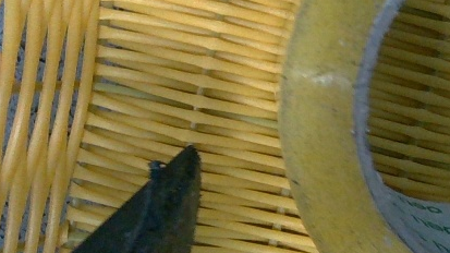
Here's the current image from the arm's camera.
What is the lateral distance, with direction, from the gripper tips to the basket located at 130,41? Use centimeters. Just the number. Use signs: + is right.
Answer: -5.7
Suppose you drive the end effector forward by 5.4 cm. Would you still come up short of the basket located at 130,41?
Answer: No
